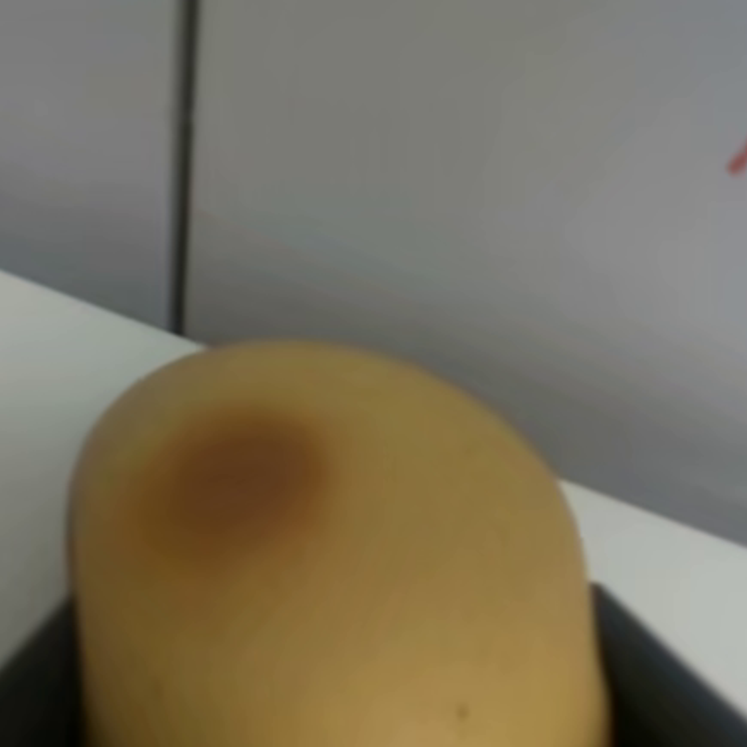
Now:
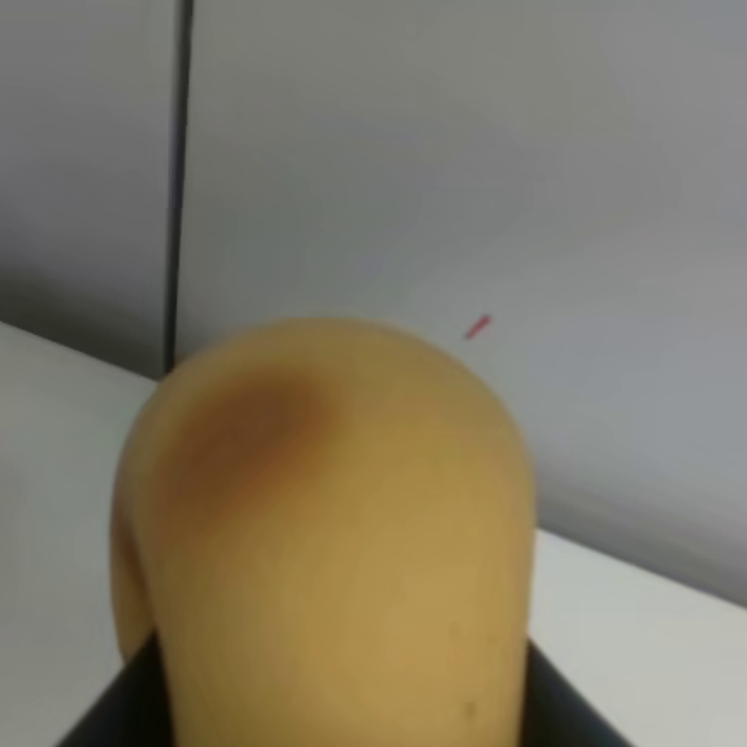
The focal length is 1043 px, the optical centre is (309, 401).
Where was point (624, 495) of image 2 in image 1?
out of view
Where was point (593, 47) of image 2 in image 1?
out of view
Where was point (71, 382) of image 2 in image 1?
[34, 295]
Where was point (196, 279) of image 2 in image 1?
[241, 138]
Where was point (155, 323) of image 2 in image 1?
[171, 244]
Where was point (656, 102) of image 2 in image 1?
out of view
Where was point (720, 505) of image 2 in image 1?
out of view
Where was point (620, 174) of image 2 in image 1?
out of view
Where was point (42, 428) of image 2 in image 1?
out of view
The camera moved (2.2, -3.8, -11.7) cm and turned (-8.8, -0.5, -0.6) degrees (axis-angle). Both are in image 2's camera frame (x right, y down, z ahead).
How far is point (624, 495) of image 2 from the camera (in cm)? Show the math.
In image 1: out of view, so can't triangulate
Depth: about 30.9 cm
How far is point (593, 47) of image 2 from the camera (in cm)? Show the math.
In image 1: out of view, so can't triangulate
Depth: about 18.0 cm
